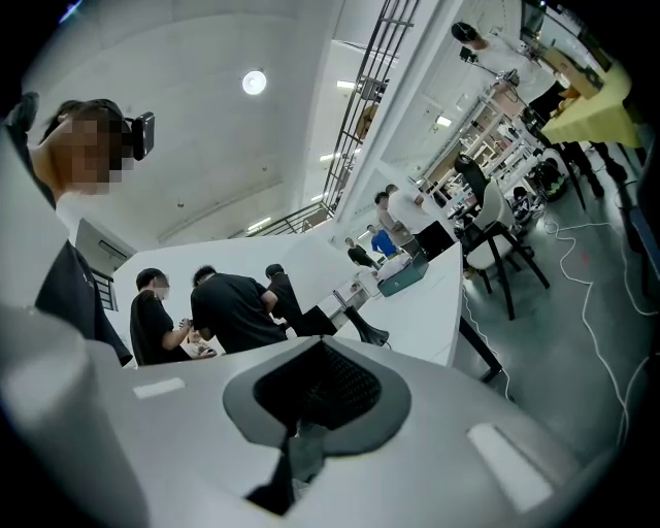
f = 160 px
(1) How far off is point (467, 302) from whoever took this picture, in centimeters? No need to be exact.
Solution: approximately 116 cm
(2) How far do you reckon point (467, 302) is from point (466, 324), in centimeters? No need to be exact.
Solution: approximately 96 cm
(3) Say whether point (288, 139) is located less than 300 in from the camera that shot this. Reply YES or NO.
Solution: YES
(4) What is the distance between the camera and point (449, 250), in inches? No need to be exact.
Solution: approximately 24 in
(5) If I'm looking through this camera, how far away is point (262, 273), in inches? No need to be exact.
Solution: approximately 89 in
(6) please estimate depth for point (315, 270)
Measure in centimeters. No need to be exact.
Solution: approximately 39 cm
